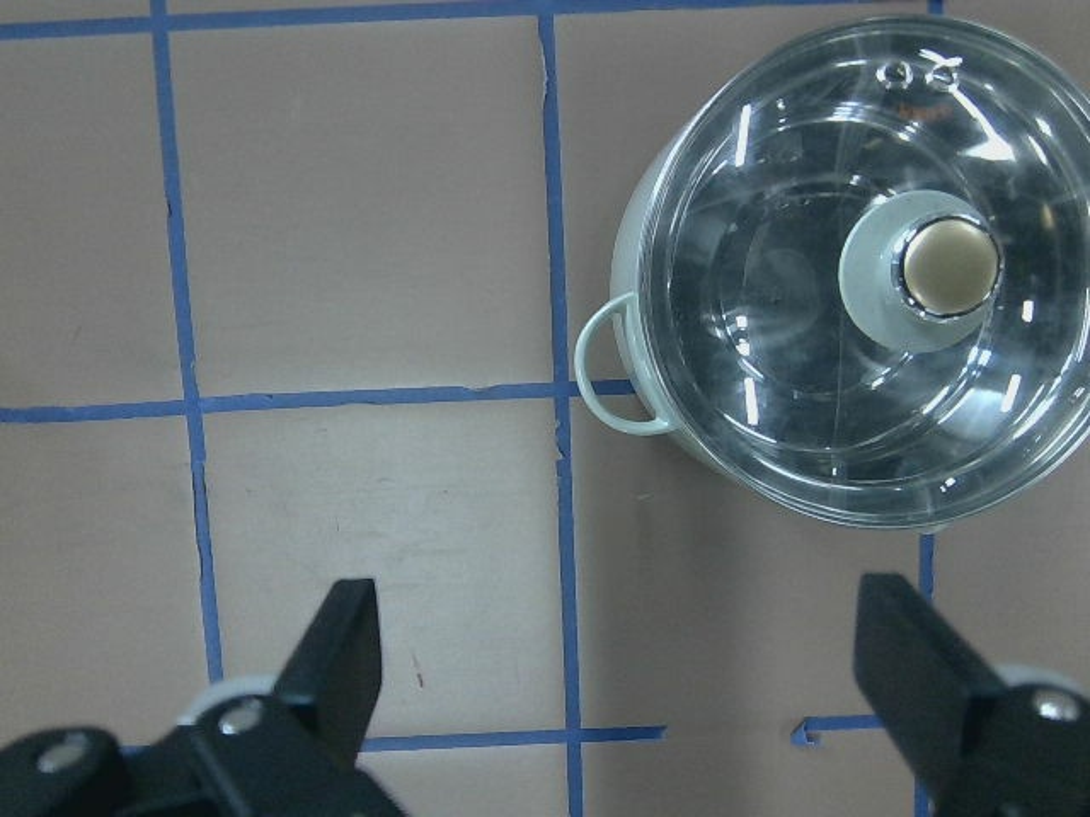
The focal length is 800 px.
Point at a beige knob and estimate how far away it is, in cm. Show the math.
Pixel: (951, 259)
Opposite edges: (923, 305), (975, 227)
Apparent size = sqrt((975 - 923)**2 + (305 - 227)**2) = 94 px
Real size ~ 3.6 cm
Depth = focal length * real size / apparent size = 800 * 3.6 / 94 = 30.6 cm
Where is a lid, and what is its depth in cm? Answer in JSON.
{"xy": [864, 297], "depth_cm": 33.9}
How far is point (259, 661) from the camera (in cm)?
52.8
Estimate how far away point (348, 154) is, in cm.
49.5
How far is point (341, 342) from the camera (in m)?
0.507
